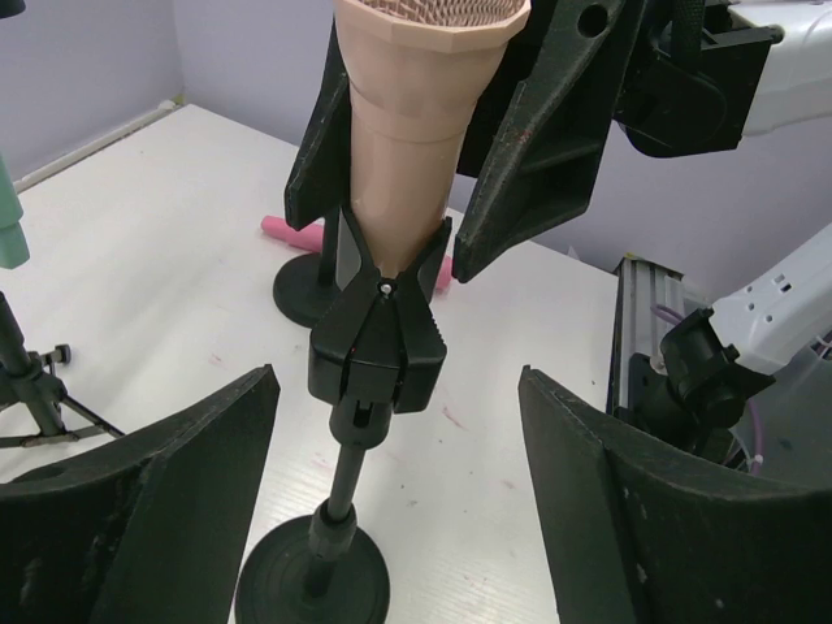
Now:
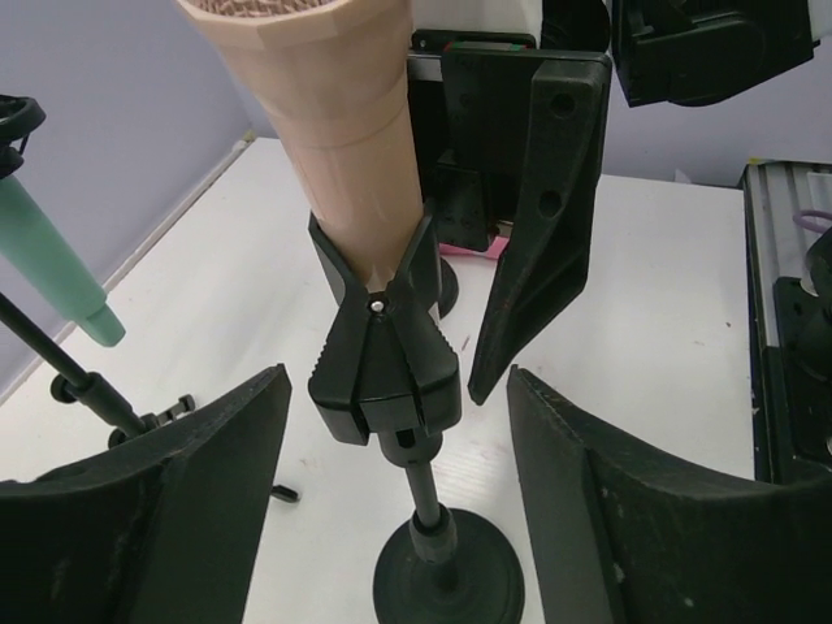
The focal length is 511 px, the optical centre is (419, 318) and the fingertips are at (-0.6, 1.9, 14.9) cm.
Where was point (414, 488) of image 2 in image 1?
[339, 472]
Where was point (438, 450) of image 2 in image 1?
[382, 439]
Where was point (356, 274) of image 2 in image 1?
[372, 257]
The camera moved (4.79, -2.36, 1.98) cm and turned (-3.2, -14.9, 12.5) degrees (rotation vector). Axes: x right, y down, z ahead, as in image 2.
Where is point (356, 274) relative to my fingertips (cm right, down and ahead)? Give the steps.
Same point in image 1: (372, 257)
Lens distortion: small
Corrected for the turn = (372, 257) rotated by (3.2, 14.9, -12.5) degrees = (489, 225)
Disparity in x = 489 - 356 = 133 px
Pixels from centre = 489 - 419 = 70 px
Depth = (focal length * move right - pixels from centre * move ahead) / disparity = (511 * 4.79 - 70 * 1.98) / 133 = (2447.69 - 138.6) / 133 = 2309.09 / 133 = 17.4 cm
Right of the camera = (x - centre x) * depth / focal length = (356 - 419) * 17.4 / 511 = -2.1 cm
Down from the camera = (y - centre y) * depth / focal length = (274 - 318) * 17.4 / 511 = -1.5 cm
From the fingertips = (right, down, depth) - fingertips = (-2.1, -1.5, 17.4) - (-0.6, 1.9, 14.9) = (-1.5, -3.4, 2.5) cm
Between the fingers? no
